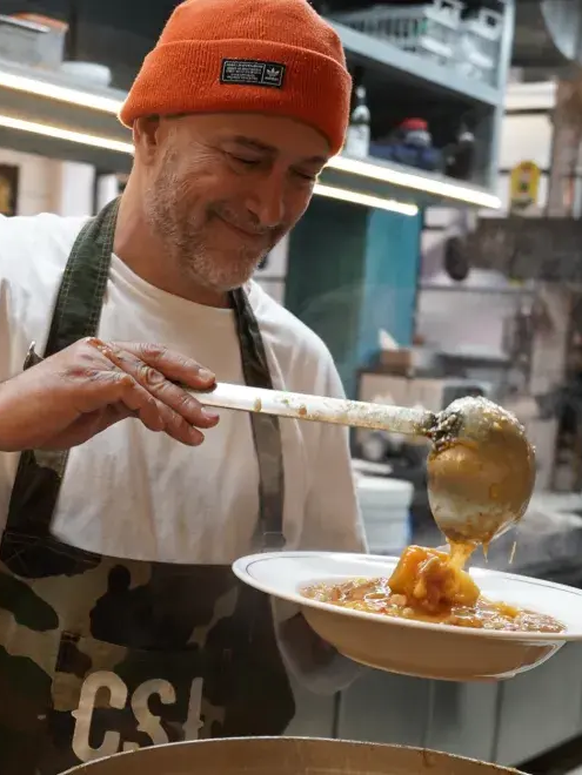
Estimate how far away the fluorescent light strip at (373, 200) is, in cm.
371.1
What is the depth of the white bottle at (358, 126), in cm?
330.9
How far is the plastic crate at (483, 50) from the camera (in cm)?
395.7
